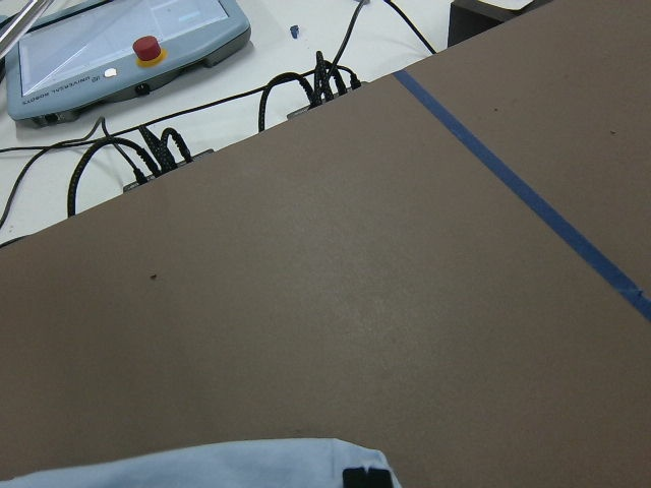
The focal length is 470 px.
Looking at this photo, what's the depth of point [352, 326] in inches? Leave out the unit. 9.5
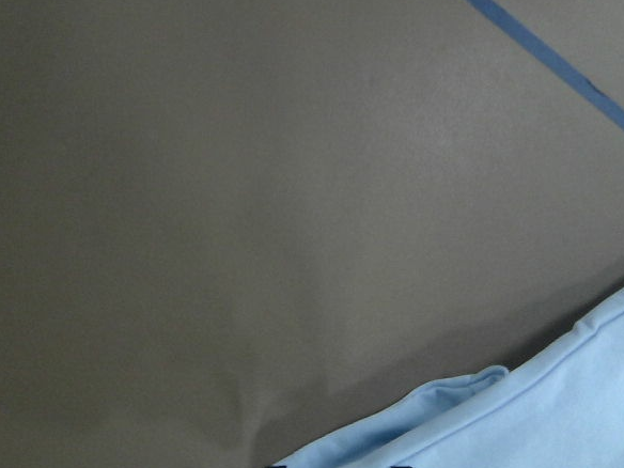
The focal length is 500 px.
Looking at this photo, what's the depth of point [479, 166] in inches? Leave out the unit. 8.5
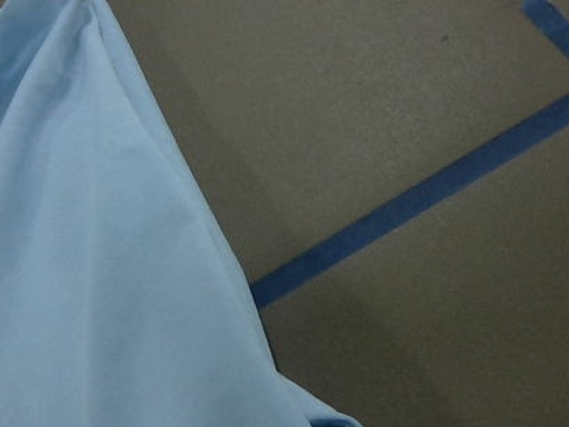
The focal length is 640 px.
Looking at this photo, what's the depth of point [138, 196] in inches? Leave out the unit. 9.8
